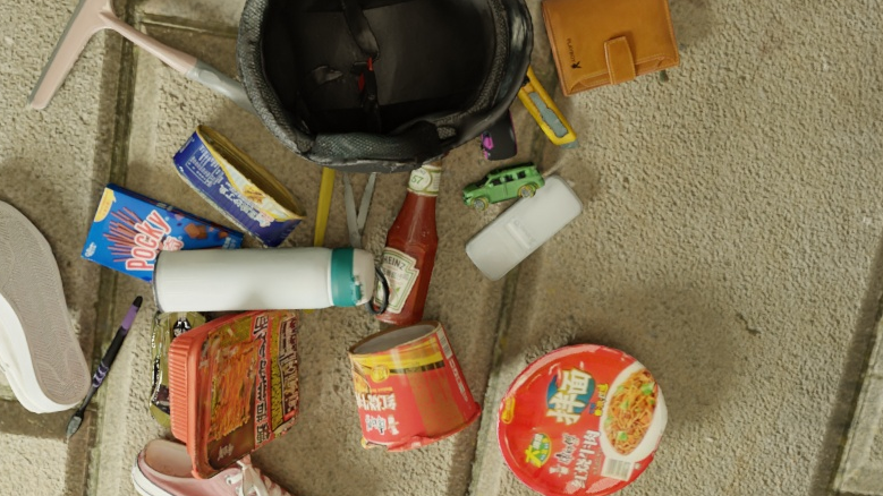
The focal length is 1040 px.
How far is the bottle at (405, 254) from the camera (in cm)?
113.0
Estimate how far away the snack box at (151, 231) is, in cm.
113.3
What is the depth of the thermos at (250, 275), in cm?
109.1
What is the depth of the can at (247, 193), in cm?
109.9
